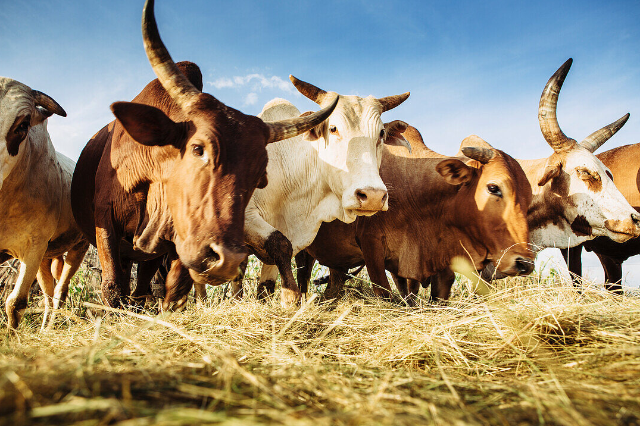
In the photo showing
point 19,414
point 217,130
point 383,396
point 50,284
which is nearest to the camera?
point 19,414

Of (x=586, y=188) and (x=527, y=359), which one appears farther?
(x=586, y=188)

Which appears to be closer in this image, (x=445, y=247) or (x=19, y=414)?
(x=19, y=414)

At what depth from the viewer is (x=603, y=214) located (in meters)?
4.44

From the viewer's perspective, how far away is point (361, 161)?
3392 millimetres

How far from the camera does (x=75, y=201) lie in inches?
142

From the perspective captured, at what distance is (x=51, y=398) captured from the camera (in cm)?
97

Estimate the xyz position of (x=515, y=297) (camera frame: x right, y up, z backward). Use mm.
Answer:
(1334, -574, -2663)

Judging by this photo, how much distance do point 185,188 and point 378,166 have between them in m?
1.88

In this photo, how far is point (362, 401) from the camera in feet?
3.86

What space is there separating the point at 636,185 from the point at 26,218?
710 centimetres

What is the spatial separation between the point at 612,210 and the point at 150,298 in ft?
16.1

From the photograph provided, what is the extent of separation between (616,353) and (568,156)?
3823 millimetres

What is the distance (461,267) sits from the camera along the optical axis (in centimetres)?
431

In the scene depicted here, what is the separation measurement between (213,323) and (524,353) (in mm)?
1803

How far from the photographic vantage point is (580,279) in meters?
2.64

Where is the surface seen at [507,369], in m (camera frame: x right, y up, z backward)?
(0.81, -0.68, -1.69)

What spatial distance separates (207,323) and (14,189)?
2275 mm

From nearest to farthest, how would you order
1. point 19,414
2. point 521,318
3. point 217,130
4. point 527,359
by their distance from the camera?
point 19,414, point 527,359, point 521,318, point 217,130

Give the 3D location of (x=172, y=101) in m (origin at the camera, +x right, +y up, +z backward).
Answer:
(-1.12, 0.85, -2.96)

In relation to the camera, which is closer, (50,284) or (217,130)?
(217,130)

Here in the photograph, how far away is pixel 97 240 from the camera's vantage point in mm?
2893

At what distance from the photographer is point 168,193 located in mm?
2577
